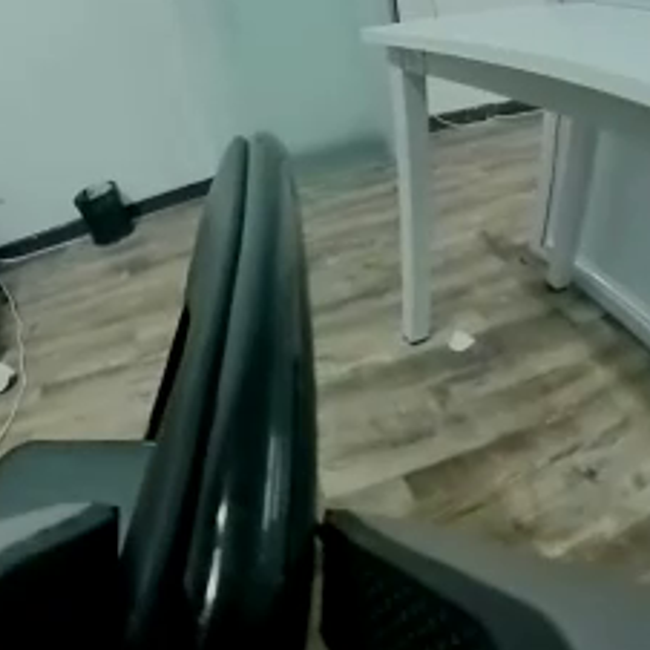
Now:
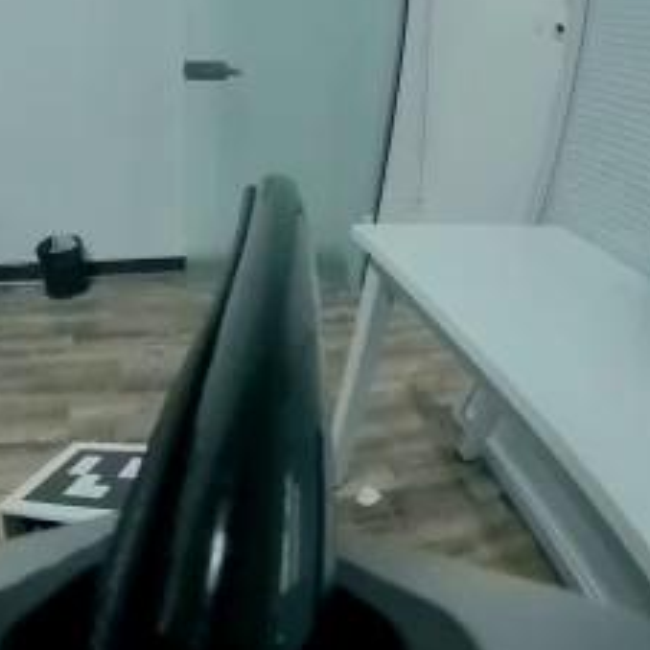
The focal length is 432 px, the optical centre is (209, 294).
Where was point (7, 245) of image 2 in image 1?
[48, 211]
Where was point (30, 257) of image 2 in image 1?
[72, 214]
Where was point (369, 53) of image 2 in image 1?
out of view
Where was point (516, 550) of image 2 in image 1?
[633, 367]
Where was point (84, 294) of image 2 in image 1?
[131, 235]
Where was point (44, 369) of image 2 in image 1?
[106, 305]
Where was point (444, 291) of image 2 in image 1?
[464, 37]
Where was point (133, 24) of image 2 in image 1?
out of view
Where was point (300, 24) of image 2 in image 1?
out of view
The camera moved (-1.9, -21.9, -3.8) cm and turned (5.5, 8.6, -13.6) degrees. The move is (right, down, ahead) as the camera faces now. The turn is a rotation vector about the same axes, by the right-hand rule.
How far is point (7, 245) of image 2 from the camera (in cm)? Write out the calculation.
In image 1: (48, 211)
Lens distortion: too large to triangulate
Depth ≈ 205.6 cm
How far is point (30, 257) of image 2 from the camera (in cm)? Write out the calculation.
In image 1: (72, 214)
Lens distortion: too large to triangulate
Depth ≈ 209.8 cm
